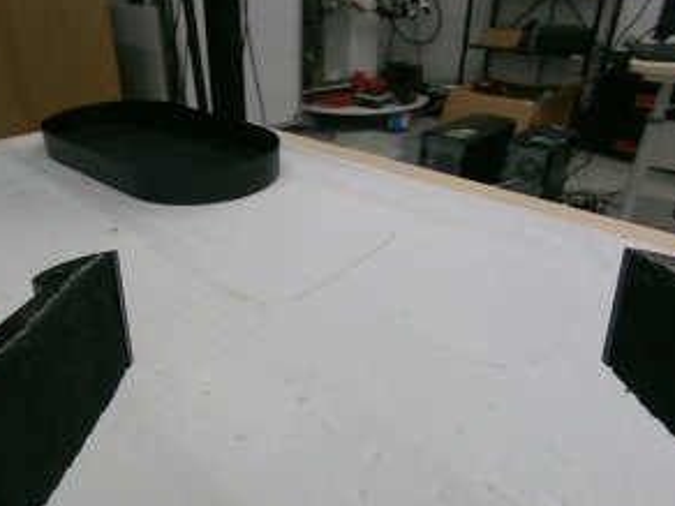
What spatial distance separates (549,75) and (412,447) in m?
3.089

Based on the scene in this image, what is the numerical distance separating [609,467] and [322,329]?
0.466ft

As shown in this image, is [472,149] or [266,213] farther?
[472,149]

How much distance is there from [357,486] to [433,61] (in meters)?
3.383

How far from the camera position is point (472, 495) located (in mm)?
189

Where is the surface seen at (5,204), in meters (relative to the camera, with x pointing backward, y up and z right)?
(-0.409, 0.041, -0.281)

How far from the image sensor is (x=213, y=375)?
240 millimetres

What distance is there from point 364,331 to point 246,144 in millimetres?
325

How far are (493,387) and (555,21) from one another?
3.146 m

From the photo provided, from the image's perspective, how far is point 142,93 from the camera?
2349mm

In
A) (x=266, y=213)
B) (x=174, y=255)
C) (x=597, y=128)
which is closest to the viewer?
(x=174, y=255)

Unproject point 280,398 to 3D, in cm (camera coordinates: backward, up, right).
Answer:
(-22.8, -6.6, -2.6)

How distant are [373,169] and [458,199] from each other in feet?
0.328

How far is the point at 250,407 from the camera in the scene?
0.223 meters

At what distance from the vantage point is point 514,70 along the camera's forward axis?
299.3 cm

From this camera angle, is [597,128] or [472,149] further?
[597,128]

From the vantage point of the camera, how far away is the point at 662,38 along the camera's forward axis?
1464 mm

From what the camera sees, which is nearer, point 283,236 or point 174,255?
point 174,255

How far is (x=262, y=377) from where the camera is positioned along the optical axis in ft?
0.786

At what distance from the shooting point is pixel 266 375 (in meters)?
0.241

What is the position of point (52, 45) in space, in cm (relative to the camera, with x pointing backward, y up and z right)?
(-156.0, 67.2, -92.2)

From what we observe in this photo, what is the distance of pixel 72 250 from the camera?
0.341m

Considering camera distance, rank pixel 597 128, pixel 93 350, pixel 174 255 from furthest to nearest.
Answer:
pixel 597 128 > pixel 174 255 > pixel 93 350
